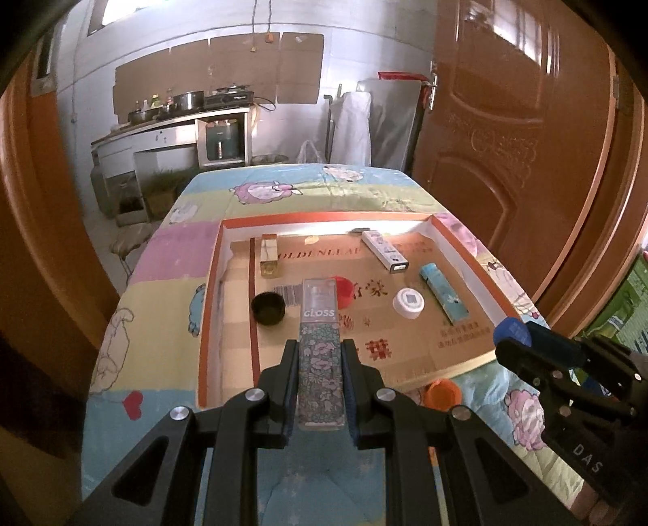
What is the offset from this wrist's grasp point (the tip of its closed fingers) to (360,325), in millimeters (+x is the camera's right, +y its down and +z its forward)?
(35, 4, 89)

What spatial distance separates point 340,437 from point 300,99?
2128 millimetres

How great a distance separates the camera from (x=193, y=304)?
22.4 centimetres

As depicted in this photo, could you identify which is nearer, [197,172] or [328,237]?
[328,237]

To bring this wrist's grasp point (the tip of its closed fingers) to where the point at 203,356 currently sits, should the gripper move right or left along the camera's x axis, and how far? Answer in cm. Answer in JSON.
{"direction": "left", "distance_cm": 8.4}

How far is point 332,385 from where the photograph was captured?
0.100 meters

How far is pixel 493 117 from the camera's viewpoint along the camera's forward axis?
48.7cm

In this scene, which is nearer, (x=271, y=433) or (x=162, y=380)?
(x=271, y=433)

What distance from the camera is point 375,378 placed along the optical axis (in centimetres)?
9.2

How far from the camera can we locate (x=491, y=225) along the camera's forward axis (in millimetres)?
604

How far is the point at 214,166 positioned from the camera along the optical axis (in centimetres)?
144.7

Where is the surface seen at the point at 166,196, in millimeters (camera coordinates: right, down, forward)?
(-1122, -626, 1464)

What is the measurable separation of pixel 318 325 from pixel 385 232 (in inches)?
10.03

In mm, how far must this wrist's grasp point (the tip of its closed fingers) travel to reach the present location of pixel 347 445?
82

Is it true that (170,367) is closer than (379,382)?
No

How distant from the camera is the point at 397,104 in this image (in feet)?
3.770

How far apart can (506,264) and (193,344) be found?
2.415ft

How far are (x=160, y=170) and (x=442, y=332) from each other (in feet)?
6.812

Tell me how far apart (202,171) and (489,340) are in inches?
70.42

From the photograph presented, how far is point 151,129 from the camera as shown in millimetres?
1081

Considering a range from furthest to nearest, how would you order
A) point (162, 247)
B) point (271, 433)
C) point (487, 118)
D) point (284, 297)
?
point (487, 118) > point (162, 247) > point (284, 297) > point (271, 433)

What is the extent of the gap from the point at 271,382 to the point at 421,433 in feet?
0.191

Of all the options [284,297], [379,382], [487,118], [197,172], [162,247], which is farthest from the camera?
[197,172]

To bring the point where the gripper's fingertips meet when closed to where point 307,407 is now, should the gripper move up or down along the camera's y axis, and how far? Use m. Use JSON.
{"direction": "down", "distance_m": 0.017}

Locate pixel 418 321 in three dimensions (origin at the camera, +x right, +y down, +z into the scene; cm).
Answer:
(9.4, 3.8, 22.7)

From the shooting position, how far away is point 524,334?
12.1 centimetres

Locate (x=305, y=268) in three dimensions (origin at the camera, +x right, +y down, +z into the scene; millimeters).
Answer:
(-18, -16, 269)
